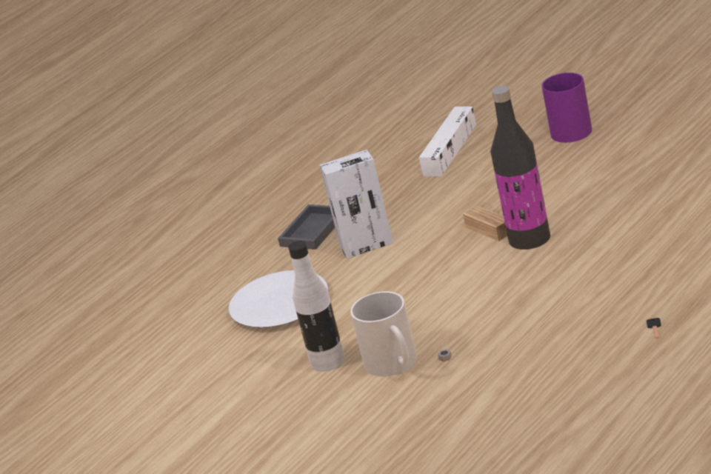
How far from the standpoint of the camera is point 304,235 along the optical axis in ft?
12.21

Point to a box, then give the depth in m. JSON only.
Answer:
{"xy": [447, 141], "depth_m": 3.837}

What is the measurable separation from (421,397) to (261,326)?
0.39 m

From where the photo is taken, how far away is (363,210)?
3584mm

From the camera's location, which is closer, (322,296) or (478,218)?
(322,296)

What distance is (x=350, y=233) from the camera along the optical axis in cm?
359.8

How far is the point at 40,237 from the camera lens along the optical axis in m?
3.95

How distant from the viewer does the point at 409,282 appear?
137.86 inches

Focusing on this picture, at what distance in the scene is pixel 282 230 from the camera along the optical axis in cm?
376.2

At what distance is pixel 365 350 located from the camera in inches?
128.06

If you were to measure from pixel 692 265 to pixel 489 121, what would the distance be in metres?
0.74

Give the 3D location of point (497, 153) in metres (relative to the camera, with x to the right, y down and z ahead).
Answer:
(0.246, -0.144, 3.433)

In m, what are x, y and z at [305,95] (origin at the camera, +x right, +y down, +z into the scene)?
(-0.107, -0.303, 4.253)

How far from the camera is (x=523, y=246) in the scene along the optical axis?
3.51 metres

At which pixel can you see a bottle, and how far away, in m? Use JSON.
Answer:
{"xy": [518, 178], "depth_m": 3.440}

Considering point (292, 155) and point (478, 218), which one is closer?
point (478, 218)

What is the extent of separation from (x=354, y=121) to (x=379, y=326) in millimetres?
964

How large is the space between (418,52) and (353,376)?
1.22 m
